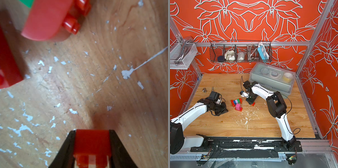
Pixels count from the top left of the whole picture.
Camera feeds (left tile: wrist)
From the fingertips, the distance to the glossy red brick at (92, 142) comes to 1.8 cm.
